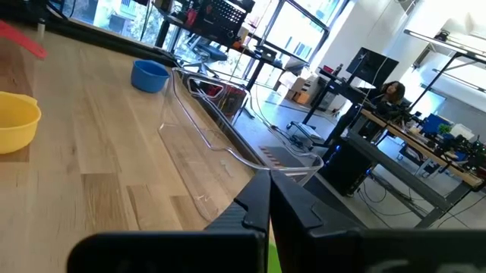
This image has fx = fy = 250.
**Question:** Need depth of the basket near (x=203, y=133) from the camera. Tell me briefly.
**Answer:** Depth: 20 in.

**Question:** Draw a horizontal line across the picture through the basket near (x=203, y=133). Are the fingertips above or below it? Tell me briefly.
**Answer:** In the picture, the fingertips are below the basket near (x=203, y=133).

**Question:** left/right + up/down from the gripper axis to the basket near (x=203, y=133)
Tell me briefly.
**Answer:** Move 4 in to the left and 4 in down.

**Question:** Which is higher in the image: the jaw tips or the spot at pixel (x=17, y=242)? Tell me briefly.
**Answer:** The jaw tips are higher in the image.

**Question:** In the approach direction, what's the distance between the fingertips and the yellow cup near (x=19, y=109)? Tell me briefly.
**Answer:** I'd say 7 in.

